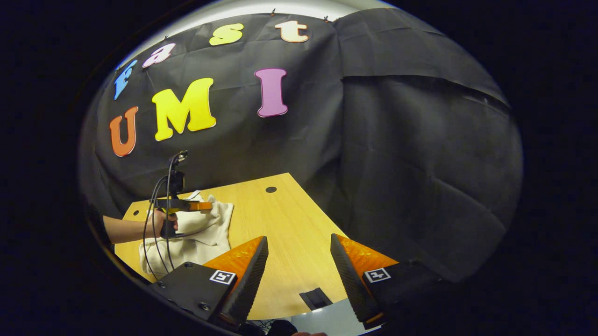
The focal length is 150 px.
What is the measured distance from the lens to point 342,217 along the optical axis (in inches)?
36.68

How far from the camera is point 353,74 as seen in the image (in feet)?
1.93

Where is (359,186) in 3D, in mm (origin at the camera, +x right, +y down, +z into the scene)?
(323, 90, 747)

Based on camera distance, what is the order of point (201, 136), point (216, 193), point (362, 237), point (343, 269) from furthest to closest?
point (362, 237) > point (216, 193) > point (201, 136) > point (343, 269)

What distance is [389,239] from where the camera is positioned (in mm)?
594

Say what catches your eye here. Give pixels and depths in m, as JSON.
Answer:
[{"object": "table", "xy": [285, 233], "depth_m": 0.427}, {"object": "garment", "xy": [205, 233], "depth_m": 0.387}]

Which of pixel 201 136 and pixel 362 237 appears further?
pixel 362 237

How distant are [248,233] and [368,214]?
24.00 inches

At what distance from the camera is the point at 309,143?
0.83 metres

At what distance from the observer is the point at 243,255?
0.10 metres

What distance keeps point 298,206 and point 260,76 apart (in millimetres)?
712

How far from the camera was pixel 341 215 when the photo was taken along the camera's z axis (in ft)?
3.10

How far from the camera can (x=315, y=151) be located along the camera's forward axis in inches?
33.43

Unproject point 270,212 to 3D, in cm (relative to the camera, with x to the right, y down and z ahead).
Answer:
(-10.9, 17.3, 53.6)

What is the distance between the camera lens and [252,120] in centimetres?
66.9

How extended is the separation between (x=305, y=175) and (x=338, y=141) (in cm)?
30.5

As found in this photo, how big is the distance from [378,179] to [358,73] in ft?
2.00

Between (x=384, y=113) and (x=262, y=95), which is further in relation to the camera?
(x=262, y=95)
